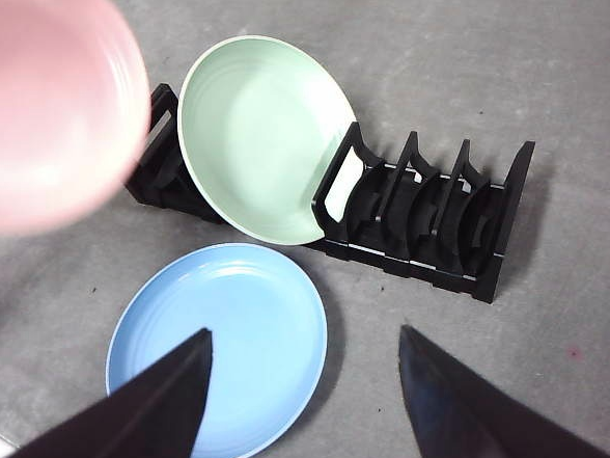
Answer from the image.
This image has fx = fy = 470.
### What is the depth value of point column 466, row 188? Answer in a sentence.
The scene depth at point column 466, row 188 is 45.4 centimetres.

### For this image, determine the depth of point column 338, row 280. Answer in a sentence.
From where the picture was taken, point column 338, row 280 is about 44.7 centimetres away.

### What's the depth to point column 32, row 75? Answer in a sentence.
The scene depth at point column 32, row 75 is 31.3 centimetres.

### How far off is point column 580, row 322 from whoever took this picture? Answer in a sentence.
Relative to the camera, point column 580, row 322 sits at a depth of 38.4 centimetres.

### Find the depth of point column 570, row 425. Answer in a sentence.
Point column 570, row 425 sits 34.6 centimetres from the camera.

### I need the actual distance from point column 580, row 322 to point column 241, row 303, not the on-screen one. Answer in a sentence.
The 3D distance between point column 580, row 322 and point column 241, row 303 comes to 29.1 centimetres.

### Quick one: depth of point column 103, row 404? Answer in a sentence.
The camera sees point column 103, row 404 at a depth of 8.4 centimetres.

